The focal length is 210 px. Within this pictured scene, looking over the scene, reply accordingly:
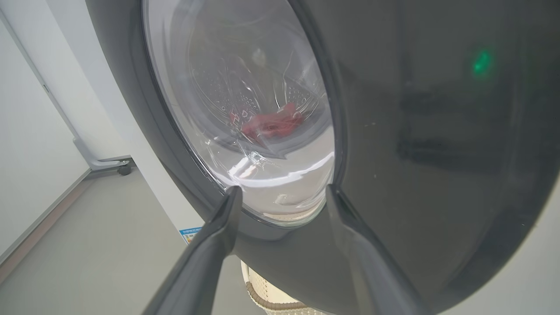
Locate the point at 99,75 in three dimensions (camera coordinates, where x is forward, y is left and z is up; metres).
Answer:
(0.335, 0.295, 0.149)

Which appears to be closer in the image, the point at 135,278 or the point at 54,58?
the point at 135,278

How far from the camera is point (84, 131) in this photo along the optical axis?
0.952 meters

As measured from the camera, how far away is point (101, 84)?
13.47 inches

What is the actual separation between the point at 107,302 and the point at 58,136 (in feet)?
2.670

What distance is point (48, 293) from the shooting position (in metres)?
0.476

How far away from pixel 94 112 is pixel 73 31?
79.7 centimetres

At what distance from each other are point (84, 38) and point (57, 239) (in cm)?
63.4

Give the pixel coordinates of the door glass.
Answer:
[271,124]

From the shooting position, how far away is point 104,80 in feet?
1.118

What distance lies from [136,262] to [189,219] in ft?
0.683

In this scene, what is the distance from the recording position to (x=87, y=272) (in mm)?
525

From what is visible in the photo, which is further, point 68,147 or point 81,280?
point 68,147

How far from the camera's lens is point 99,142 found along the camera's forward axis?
0.987 metres

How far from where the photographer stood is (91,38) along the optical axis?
30.6 centimetres

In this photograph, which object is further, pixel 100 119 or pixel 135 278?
pixel 100 119

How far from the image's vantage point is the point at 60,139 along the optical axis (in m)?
0.877

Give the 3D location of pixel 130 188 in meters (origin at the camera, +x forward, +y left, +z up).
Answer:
(0.809, 0.578, -0.083)
